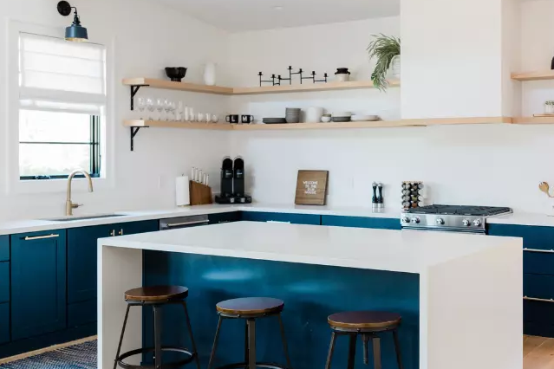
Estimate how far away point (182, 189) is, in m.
6.723
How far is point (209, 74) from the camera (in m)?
6.891
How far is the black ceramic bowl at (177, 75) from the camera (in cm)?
652.7
